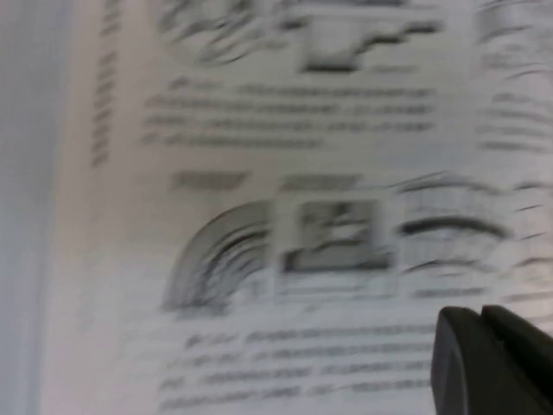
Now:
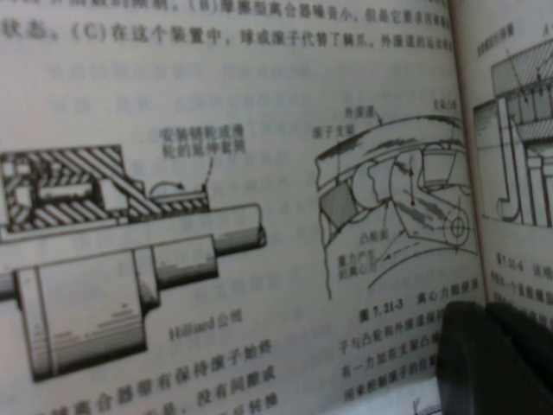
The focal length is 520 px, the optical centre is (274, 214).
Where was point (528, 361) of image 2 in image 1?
on the gripper
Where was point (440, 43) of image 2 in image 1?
out of view
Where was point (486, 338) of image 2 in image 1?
on the gripper
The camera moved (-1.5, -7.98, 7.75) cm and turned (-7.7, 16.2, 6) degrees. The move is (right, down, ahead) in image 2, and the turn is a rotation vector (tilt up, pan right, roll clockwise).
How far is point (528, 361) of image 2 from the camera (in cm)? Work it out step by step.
In image 1: it moves with the camera, so can't triangulate
Estimated depth: about 8.8 cm
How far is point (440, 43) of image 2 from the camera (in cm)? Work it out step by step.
In image 1: out of view, so can't triangulate
Estimated depth: about 14.4 cm
